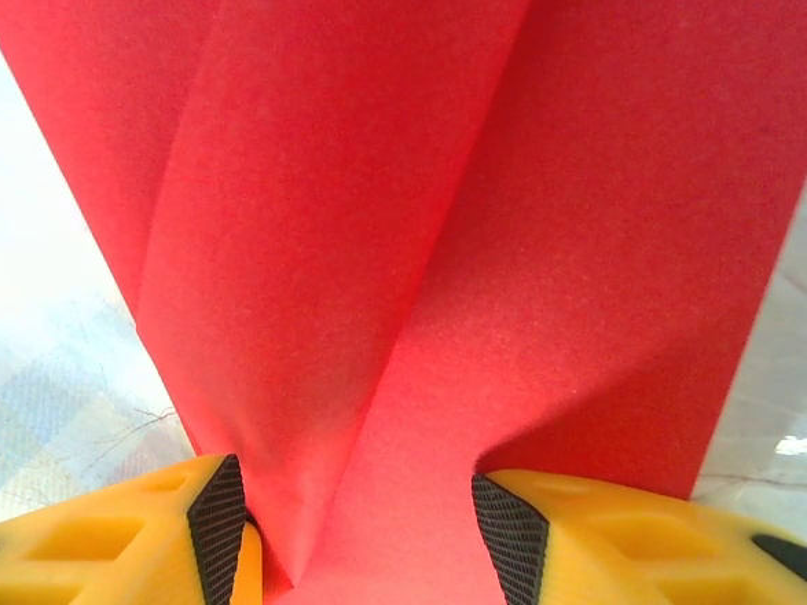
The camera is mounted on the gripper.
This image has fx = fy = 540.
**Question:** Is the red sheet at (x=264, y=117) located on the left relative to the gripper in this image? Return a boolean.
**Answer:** True

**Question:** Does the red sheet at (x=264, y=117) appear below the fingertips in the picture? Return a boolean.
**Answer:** False

